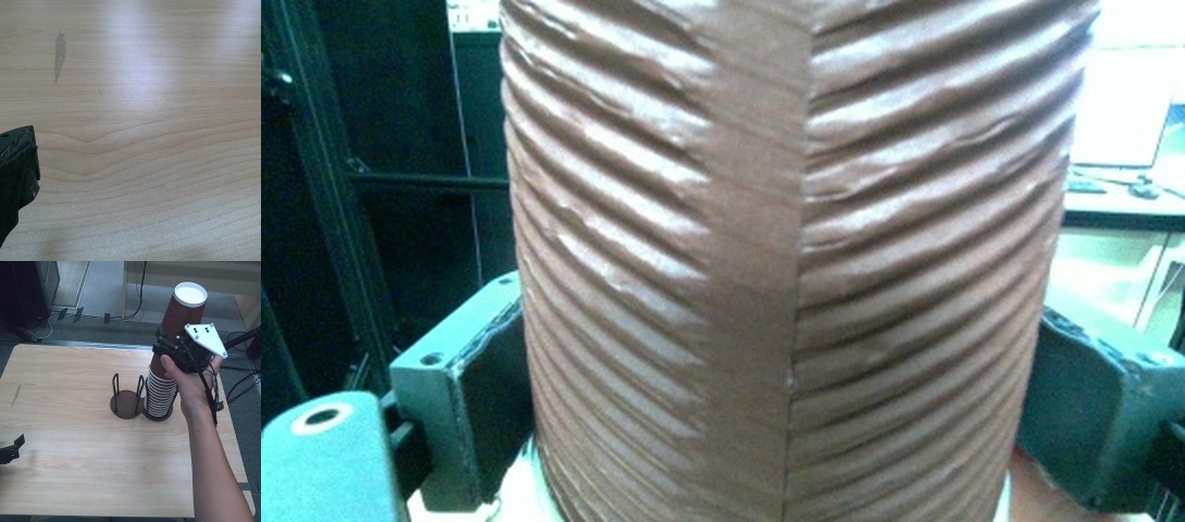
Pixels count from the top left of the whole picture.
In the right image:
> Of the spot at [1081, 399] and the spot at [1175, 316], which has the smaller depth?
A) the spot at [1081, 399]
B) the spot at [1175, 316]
A)
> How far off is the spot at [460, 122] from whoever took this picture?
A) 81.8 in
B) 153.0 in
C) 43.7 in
C)
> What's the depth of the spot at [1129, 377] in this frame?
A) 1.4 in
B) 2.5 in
B)
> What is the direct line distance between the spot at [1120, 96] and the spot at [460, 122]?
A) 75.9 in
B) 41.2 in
A)
